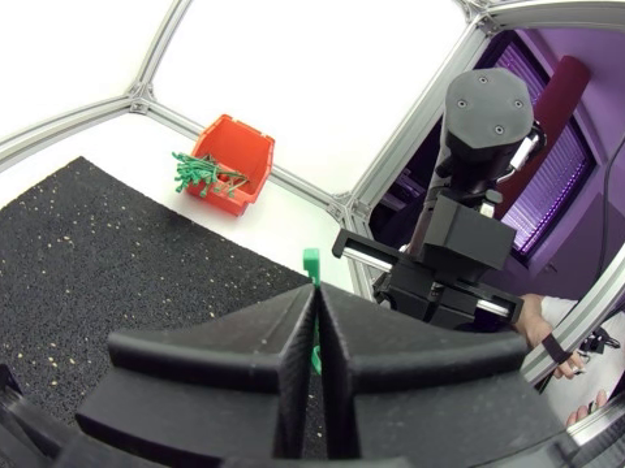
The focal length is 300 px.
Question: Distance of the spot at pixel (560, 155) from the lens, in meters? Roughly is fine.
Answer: 2.43 meters

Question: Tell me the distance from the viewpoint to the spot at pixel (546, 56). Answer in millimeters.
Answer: 1712 millimeters

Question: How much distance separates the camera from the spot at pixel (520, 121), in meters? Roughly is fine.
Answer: 0.14 meters

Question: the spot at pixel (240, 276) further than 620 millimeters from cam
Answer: no

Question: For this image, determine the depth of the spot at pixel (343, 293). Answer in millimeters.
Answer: 92 millimeters

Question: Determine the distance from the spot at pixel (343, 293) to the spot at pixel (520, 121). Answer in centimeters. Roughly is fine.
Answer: 16 centimeters

